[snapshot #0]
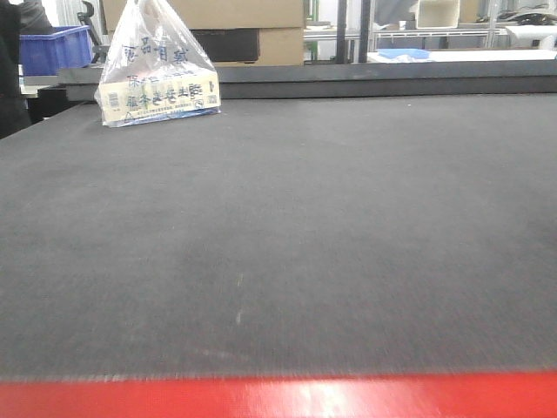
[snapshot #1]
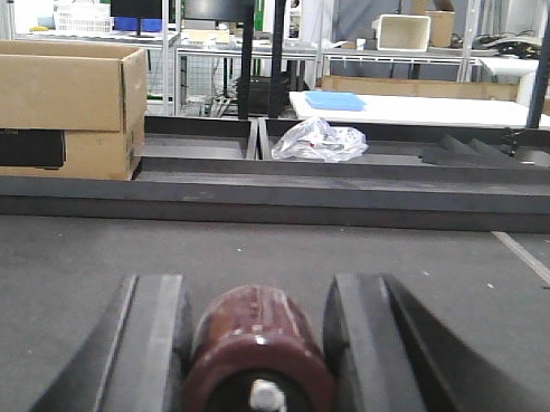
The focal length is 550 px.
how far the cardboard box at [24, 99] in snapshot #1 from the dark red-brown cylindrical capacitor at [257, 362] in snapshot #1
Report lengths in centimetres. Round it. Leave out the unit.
96

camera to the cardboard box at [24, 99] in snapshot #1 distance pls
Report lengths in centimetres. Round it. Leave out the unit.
93

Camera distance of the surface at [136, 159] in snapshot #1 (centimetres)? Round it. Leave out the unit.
109

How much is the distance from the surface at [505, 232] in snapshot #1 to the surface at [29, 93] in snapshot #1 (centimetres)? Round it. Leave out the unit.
88

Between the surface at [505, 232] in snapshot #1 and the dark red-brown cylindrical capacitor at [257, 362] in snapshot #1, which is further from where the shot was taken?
surface at [505, 232] in snapshot #1

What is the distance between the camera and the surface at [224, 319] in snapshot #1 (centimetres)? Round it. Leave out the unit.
10

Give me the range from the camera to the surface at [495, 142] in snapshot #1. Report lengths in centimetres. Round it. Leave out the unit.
181

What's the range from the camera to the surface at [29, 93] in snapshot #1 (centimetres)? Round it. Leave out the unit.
93

